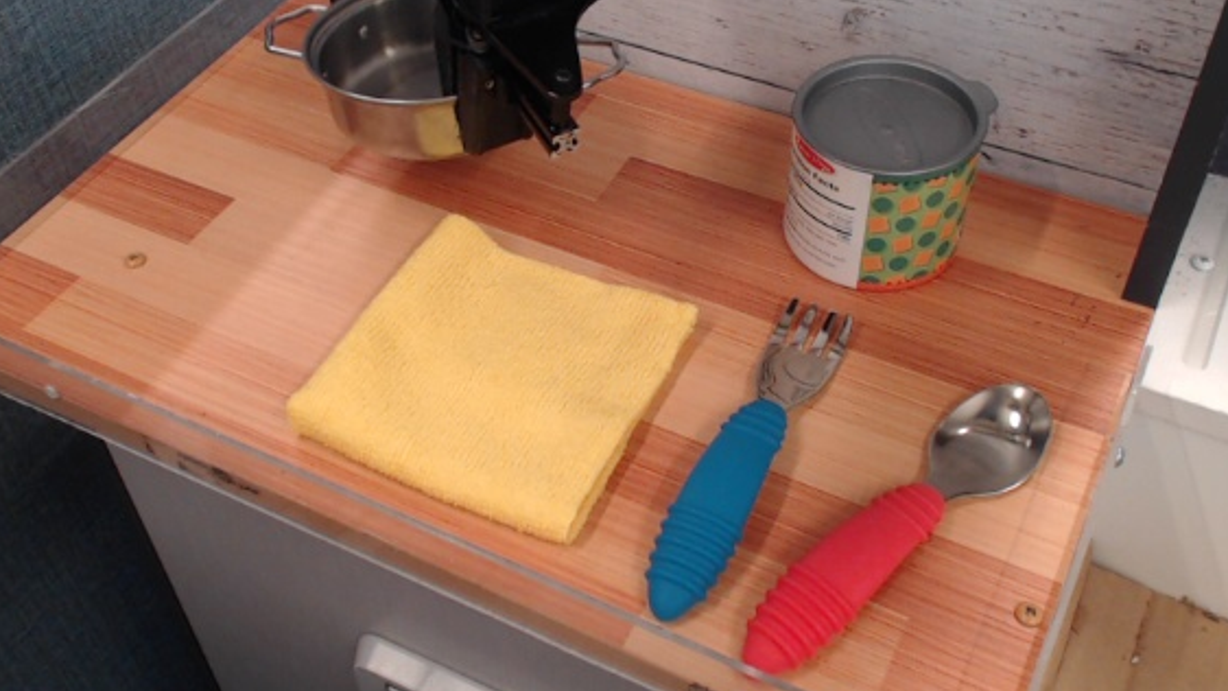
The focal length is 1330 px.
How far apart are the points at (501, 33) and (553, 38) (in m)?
0.017
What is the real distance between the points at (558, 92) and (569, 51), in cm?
1.8
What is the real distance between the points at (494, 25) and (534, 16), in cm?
1.3
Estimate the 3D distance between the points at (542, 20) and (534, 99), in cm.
2.5
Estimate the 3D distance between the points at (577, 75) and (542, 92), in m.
0.023
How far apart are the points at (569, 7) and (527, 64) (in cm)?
3.0
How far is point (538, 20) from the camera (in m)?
0.426
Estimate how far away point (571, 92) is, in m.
0.410
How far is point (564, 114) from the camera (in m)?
0.422
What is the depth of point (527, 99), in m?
0.432
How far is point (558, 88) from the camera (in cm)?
40.9
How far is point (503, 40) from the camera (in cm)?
42.0
